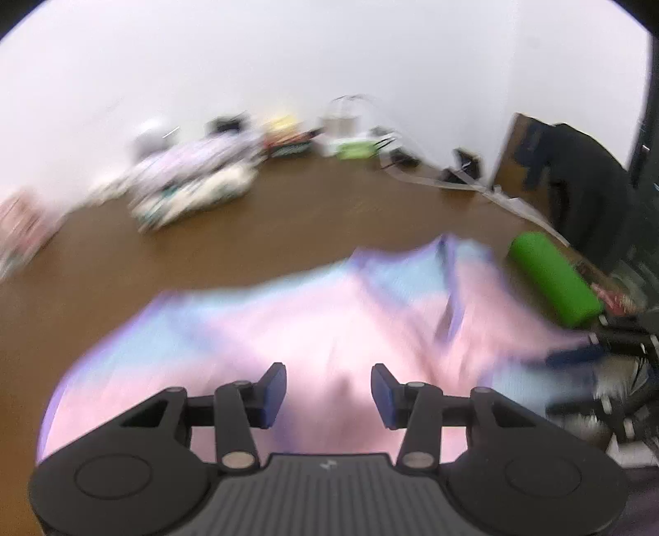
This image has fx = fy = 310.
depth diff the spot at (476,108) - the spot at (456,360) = 62.5 centimeters
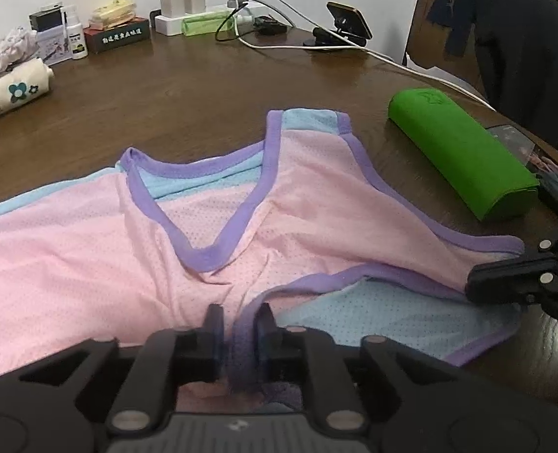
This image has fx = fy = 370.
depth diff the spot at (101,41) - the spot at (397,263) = 28.8 centimeters
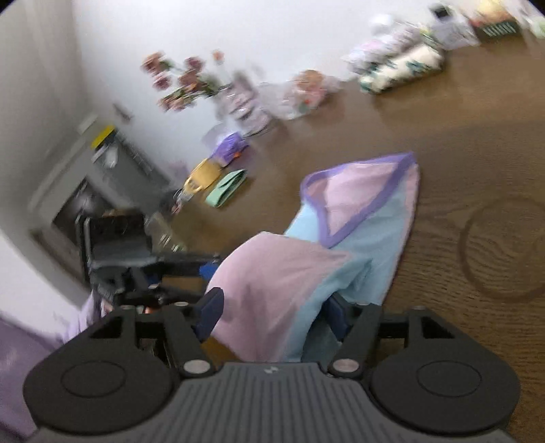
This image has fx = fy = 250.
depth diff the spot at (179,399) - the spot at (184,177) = -243.0 centimeters
